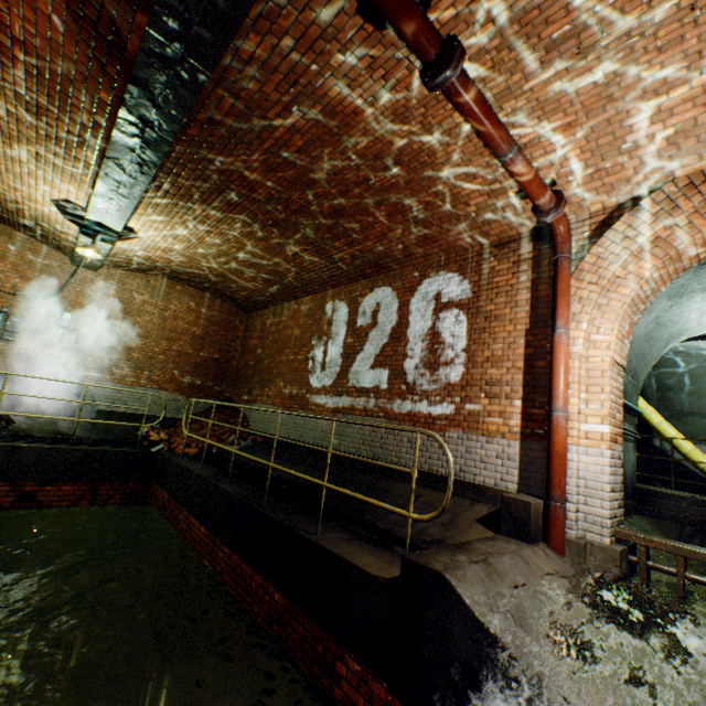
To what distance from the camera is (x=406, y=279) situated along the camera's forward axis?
275 inches

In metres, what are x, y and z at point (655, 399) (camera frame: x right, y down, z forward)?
(9.80, 1.52, 11.42)

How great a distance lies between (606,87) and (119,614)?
39.2 feet

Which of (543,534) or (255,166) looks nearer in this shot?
(543,534)

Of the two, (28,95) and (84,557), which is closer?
(28,95)

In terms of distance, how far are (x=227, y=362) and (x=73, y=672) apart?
309 inches

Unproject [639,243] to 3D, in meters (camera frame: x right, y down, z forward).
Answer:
(3.36, -1.29, 4.15)

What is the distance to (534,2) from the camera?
2.83 m

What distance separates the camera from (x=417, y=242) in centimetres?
629

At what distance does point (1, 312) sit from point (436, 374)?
989cm

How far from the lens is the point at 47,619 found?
691 cm

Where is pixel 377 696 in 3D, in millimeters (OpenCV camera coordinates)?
(205, 2835, 2912)

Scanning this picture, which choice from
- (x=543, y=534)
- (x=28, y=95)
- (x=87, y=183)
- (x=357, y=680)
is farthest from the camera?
(x=87, y=183)

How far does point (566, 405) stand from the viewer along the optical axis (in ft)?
13.6

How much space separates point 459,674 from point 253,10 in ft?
17.2

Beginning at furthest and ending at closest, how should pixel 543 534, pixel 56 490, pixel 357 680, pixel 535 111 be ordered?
pixel 56 490 > pixel 543 534 > pixel 535 111 > pixel 357 680

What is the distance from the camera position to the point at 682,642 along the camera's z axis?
2854mm

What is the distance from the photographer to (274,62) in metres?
3.37

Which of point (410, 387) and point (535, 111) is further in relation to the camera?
point (410, 387)

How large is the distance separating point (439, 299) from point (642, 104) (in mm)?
3425

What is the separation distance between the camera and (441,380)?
19.1 ft

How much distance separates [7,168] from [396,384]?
769 cm

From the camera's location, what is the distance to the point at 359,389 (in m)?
7.25
